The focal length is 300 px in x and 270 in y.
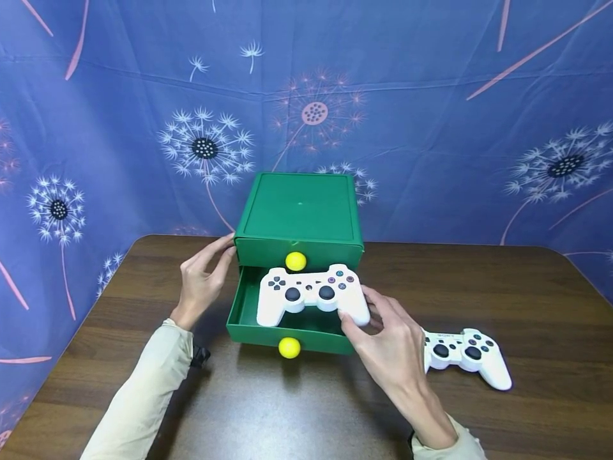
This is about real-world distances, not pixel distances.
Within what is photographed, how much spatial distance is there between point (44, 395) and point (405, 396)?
54.5 cm

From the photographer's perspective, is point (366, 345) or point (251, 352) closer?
point (366, 345)

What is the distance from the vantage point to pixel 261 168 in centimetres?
57.2

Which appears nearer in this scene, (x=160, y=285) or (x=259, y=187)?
(x=259, y=187)

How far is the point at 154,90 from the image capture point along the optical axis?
0.449 meters

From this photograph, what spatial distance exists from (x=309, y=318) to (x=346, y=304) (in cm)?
10.5

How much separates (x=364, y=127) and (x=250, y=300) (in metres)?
0.381

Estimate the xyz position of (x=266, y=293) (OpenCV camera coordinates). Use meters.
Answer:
(-0.058, 0.100, 0.421)

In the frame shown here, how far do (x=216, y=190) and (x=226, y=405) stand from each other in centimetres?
43.6

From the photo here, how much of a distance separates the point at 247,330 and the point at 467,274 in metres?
0.511

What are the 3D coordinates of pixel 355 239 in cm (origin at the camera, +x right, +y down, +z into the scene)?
(6.7, 1.5, 43.4)

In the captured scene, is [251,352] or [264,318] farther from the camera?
[251,352]

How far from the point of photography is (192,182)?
596 millimetres

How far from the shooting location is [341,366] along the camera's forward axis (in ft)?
1.674

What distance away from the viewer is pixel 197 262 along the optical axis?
39.9 centimetres

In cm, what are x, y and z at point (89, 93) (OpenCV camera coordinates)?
(-36.4, -25.7, 45.0)

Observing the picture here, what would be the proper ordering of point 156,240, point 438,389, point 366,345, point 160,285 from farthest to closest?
1. point 156,240
2. point 160,285
3. point 438,389
4. point 366,345

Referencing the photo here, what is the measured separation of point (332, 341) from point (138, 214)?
54.6cm

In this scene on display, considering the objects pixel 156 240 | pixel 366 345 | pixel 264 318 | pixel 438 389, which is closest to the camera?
pixel 366 345

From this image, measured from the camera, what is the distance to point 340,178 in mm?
566

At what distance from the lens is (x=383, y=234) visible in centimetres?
74.2

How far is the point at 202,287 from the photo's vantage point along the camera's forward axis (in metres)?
0.413

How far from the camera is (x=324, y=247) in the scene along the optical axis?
0.438 meters
